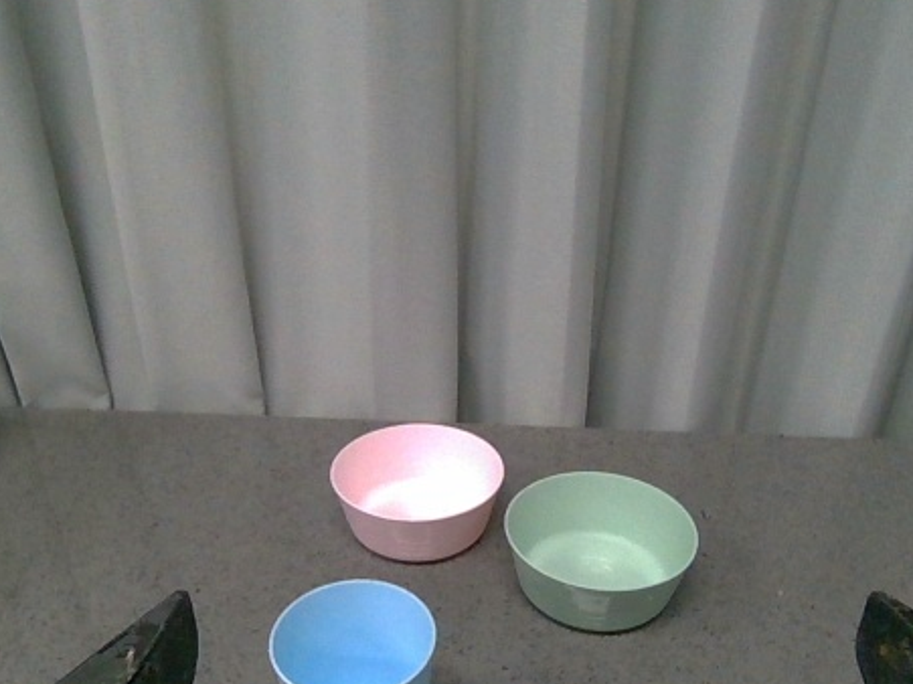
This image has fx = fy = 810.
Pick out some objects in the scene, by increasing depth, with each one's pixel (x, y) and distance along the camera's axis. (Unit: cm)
green bowl: [602, 551], 55.0 cm
pink bowl: [411, 492], 61.1 cm

